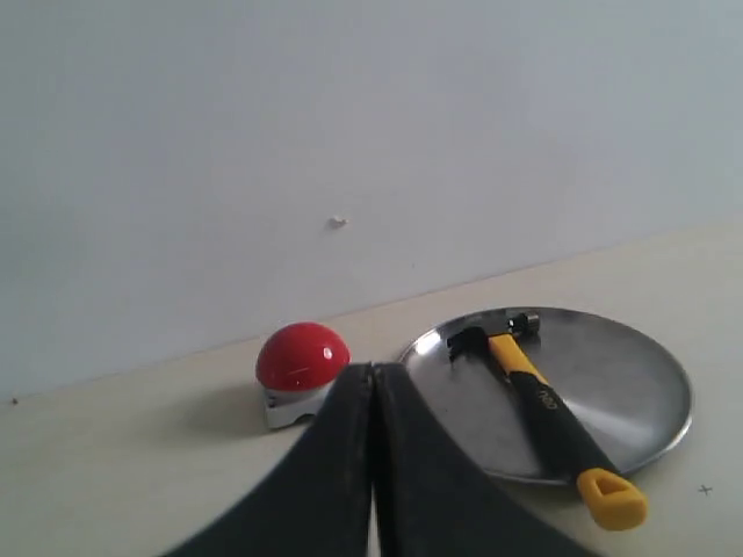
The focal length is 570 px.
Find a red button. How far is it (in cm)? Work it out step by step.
Location: (302, 354)
Edges: (266, 415), (324, 326)
Span in the image = sqrt((324 - 266)^2 + (415 - 326)^2) = 106 px
Physical span ≈ 10.1 cm
Depth = focal length * physical span / span in the image = 570 * 10.1 / 106 = 54.3 cm
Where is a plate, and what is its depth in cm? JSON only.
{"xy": [633, 383], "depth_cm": 53.5}
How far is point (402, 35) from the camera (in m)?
0.655
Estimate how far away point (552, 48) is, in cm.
70.7
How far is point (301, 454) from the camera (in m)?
0.081
